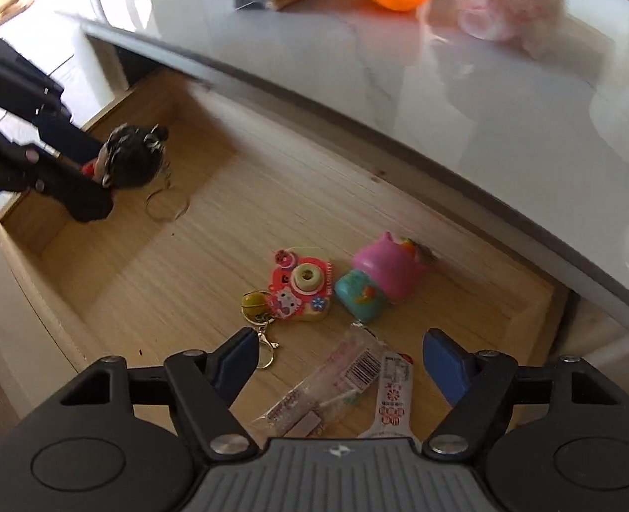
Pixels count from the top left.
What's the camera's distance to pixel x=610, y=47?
7.3 in
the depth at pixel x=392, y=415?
8.9 in
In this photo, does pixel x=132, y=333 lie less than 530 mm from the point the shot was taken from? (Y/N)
Y
